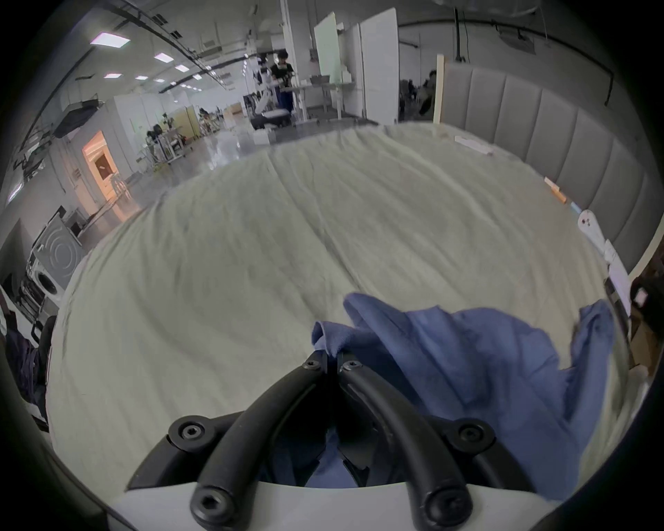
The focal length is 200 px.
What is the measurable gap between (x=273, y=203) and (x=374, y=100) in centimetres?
299.2

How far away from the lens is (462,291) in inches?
7.64

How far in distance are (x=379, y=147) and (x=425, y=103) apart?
408.3cm

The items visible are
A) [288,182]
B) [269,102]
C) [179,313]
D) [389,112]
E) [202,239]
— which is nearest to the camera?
[179,313]

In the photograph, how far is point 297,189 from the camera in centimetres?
35.5

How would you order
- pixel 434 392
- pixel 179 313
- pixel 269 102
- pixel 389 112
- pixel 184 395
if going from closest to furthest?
1. pixel 434 392
2. pixel 184 395
3. pixel 179 313
4. pixel 389 112
5. pixel 269 102

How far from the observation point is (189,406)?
132 millimetres

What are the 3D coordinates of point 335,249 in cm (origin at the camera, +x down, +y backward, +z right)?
(-2.2, -24.8, 0.5)

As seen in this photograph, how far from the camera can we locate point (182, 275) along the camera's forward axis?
0.805 ft

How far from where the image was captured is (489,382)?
11.6 centimetres

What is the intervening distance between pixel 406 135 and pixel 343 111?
3.708 metres

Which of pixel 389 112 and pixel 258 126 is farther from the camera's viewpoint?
pixel 258 126

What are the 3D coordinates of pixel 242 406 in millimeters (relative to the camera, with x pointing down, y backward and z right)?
(128, -139, -83)

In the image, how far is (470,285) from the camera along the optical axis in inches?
7.77

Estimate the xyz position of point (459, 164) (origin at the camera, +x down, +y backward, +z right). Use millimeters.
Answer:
(-271, -407, 337)

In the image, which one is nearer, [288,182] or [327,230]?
[327,230]

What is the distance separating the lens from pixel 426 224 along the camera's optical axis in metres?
0.266

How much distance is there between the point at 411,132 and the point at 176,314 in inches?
33.85

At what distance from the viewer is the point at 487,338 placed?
14.3cm

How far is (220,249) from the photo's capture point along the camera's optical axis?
270mm

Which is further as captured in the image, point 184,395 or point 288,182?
point 288,182

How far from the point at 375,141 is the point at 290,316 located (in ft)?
1.886

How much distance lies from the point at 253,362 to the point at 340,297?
0.111 metres
